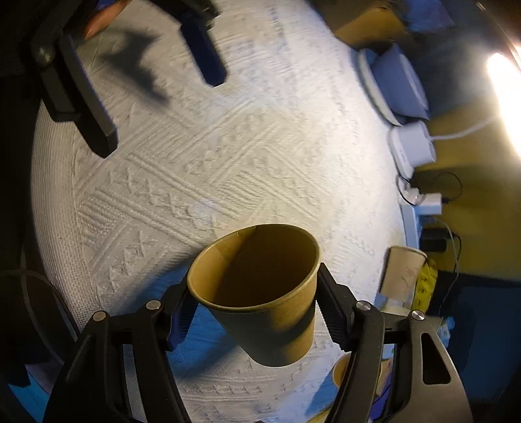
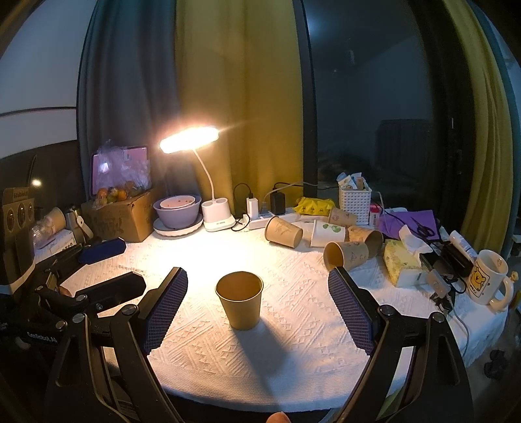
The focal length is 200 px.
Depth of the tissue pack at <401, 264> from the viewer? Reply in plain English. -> From where the picture was taken, the tissue pack at <401, 264> is about 12.1 inches away.
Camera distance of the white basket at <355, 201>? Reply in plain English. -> In camera coordinates, the white basket at <355, 201> has a depth of 22.2 inches.
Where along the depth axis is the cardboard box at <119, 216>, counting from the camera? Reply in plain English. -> The distance from the camera to the cardboard box at <119, 216> is 20.0 inches.
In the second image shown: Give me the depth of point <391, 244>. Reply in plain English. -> Looking through the camera, point <391, 244> is about 14.9 inches away.
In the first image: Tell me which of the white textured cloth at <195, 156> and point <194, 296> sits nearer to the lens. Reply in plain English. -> Out of the white textured cloth at <195, 156> and point <194, 296>, closest to the camera is point <194, 296>.
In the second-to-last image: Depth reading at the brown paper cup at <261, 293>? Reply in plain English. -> The brown paper cup at <261, 293> has a depth from the camera of 5.3 inches.
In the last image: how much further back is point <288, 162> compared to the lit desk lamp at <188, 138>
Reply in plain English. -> The range offset of point <288, 162> beyond the lit desk lamp at <188, 138> is 6.2 inches.
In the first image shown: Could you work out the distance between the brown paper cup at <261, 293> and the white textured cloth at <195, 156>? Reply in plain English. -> The brown paper cup at <261, 293> and the white textured cloth at <195, 156> are 4.3 inches apart.
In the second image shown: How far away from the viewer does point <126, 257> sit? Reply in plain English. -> The estimated depth of point <126, 257> from the camera is 18.3 inches.
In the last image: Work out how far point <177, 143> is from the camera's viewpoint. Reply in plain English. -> Looking through the camera, point <177, 143> is about 18.2 inches away.
